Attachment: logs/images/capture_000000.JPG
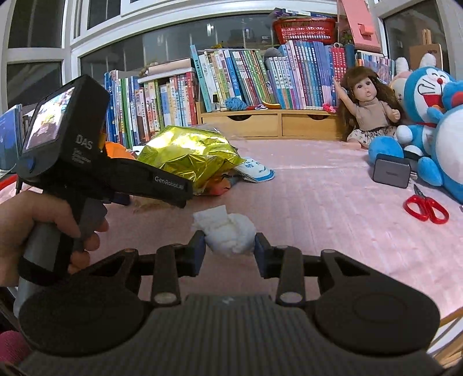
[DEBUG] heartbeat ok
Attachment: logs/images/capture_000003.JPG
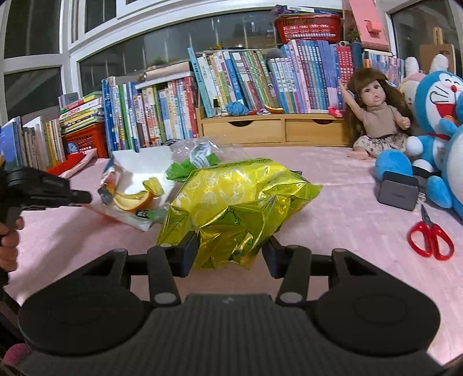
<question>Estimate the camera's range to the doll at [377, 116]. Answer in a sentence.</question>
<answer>The camera is 42.6 cm from the doll at [377, 116].</answer>
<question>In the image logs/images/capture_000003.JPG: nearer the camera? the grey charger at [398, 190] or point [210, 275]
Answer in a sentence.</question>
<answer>Point [210, 275] is nearer the lens.</answer>
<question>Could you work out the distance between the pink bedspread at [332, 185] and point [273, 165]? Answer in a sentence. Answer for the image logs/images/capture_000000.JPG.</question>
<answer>That's roughly 12.5 cm.</answer>
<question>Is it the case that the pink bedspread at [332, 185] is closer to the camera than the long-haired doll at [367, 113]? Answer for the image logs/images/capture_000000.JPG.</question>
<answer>yes</answer>
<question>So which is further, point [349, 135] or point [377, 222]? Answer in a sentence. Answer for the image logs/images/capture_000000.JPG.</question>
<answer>Point [349, 135], it's more distant.</answer>
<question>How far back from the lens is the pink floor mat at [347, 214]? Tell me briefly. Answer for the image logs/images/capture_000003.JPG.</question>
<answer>26.3 cm or so.</answer>
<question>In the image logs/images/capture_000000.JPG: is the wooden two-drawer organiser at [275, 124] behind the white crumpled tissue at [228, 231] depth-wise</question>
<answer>yes</answer>
